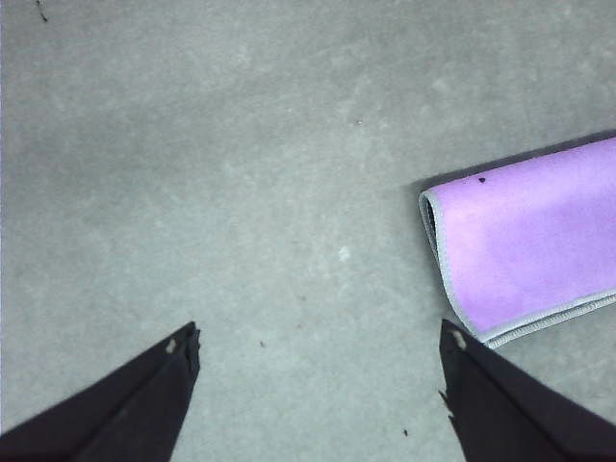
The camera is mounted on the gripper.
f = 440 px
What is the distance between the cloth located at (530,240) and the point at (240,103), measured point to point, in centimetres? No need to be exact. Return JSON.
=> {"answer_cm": 23}
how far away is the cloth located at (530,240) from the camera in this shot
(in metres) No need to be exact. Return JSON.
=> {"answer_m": 0.32}
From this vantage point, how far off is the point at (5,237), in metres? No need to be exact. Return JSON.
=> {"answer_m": 0.29}
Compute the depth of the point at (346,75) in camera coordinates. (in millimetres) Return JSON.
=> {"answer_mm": 320}
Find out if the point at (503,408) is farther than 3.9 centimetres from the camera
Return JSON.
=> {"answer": true}
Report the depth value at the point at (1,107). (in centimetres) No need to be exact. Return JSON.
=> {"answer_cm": 28}
